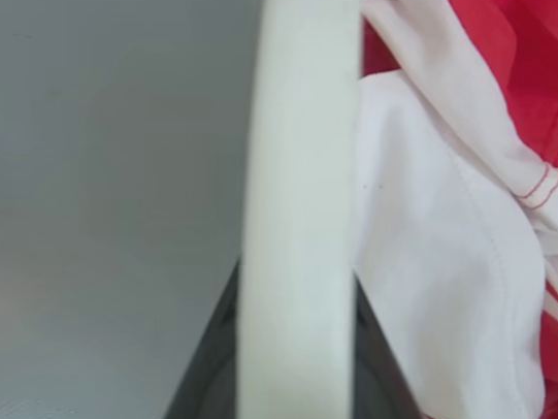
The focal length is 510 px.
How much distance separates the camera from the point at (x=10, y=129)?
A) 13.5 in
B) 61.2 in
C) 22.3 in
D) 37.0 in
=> A
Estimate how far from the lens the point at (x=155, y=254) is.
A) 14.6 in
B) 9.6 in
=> A
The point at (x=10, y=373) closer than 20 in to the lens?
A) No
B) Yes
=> B
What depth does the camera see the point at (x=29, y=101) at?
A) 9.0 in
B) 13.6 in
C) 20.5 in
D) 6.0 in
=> B
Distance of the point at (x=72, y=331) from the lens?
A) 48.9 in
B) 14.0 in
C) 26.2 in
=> B
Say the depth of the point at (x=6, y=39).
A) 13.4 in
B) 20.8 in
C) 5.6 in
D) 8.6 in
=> A
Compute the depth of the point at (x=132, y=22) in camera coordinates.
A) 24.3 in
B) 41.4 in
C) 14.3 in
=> C
